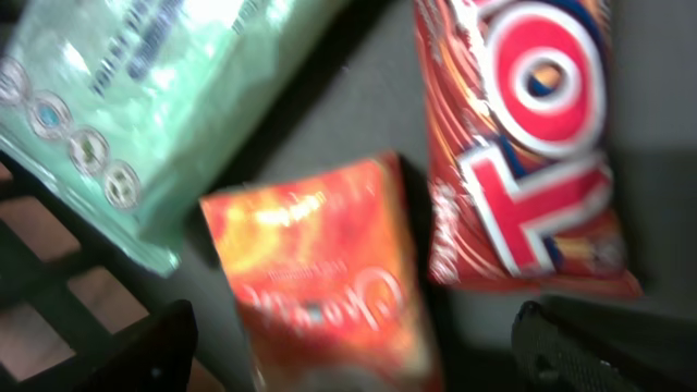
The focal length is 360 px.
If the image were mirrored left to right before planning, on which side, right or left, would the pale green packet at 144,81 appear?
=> right
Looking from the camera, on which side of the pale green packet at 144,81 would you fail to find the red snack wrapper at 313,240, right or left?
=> left
